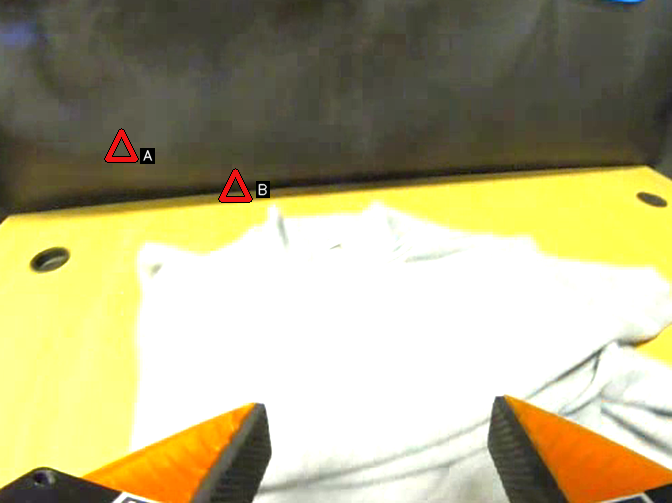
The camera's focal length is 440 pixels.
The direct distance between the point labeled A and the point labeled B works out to 15 cm.
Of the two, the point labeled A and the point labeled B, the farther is the point labeled B.
